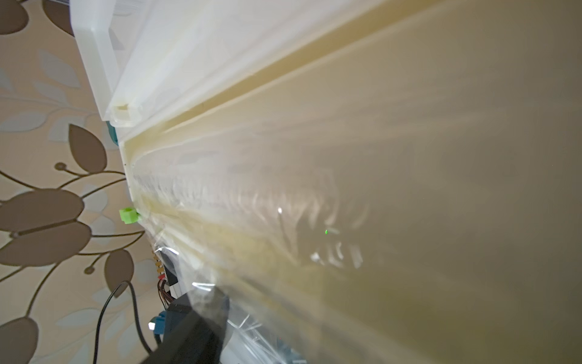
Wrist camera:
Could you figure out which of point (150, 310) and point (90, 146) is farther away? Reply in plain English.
Between point (90, 146) and point (150, 310), the one that lies farther from the camera is point (150, 310).
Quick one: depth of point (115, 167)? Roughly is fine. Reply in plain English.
The distance between the lens and point (115, 167) is 54 cm.
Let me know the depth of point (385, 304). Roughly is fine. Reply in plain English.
Point (385, 304) is at a depth of 11 cm.
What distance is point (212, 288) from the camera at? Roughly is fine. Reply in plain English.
Looking through the camera, point (212, 288) is about 24 cm away.
